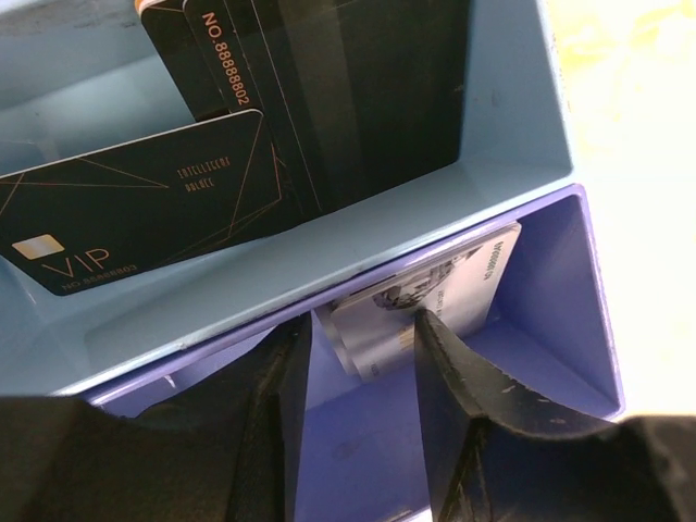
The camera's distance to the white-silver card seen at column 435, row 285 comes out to 13 cm.
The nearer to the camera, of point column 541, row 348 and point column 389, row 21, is point column 389, row 21.
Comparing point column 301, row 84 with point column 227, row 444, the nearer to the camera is point column 227, row 444.
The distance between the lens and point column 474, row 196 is 12 cm.
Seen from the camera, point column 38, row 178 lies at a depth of 12 cm.
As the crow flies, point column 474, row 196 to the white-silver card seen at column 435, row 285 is 3 cm.
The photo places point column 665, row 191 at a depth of 20 cm.
